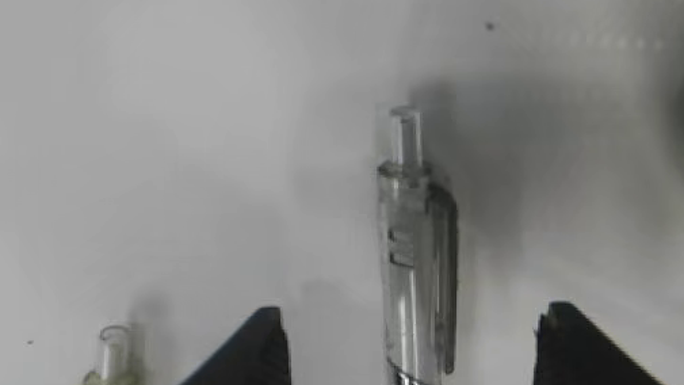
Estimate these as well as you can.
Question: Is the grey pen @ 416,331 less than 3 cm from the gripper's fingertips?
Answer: yep

